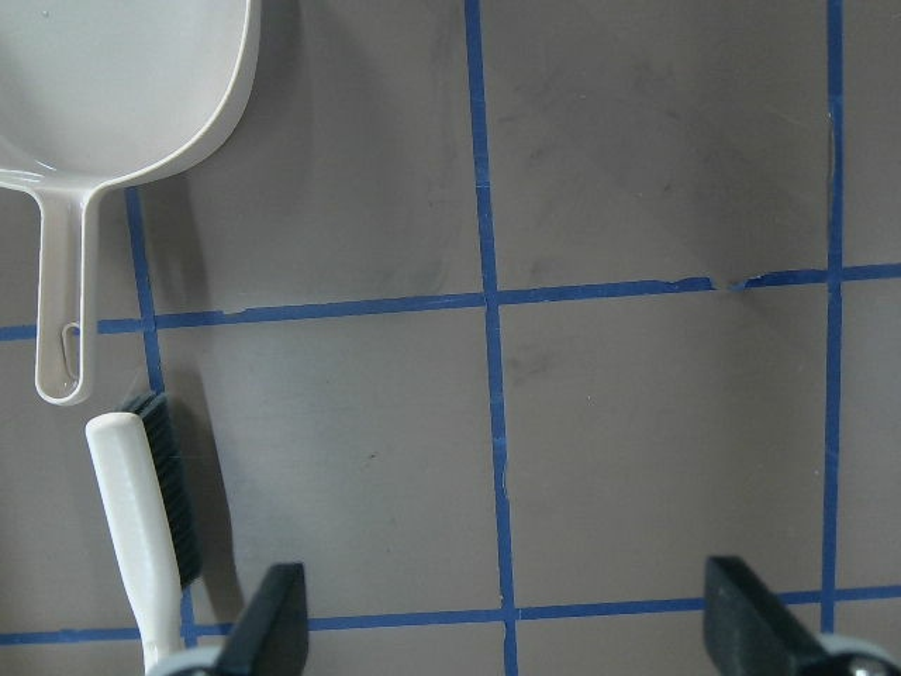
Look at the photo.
(1) The brush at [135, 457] vs the white dustpan, closer to tool tip?
Solution: The brush
(2) how far do the fingers have to go forward to get to the dustpan handle at [66, 317]
Report lengths in millimetres. No need to be exact. Say it as you would aloud.
Solution: Two hundred forty-three millimetres
(3) Before grasping the dustpan handle at [66, 317], should you move the gripper right?
Solution: No
